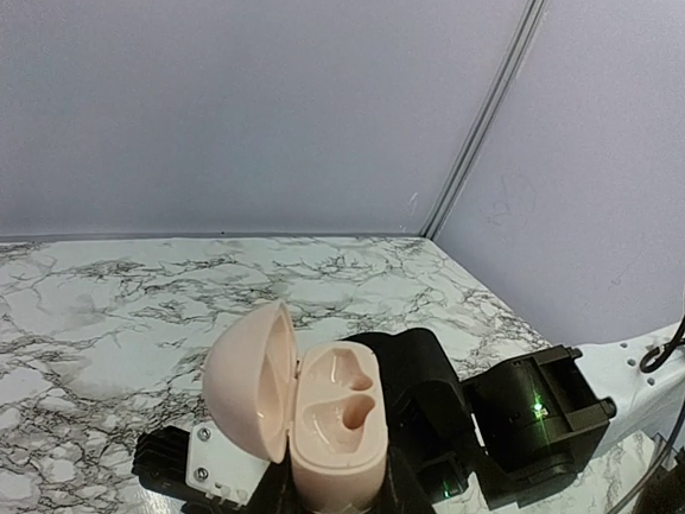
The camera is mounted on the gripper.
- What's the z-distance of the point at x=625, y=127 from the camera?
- About 63.4 centimeters
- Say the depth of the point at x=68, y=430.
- About 26.7 centimeters
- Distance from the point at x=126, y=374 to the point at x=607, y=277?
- About 81.9 centimeters
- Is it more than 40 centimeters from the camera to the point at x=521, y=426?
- No
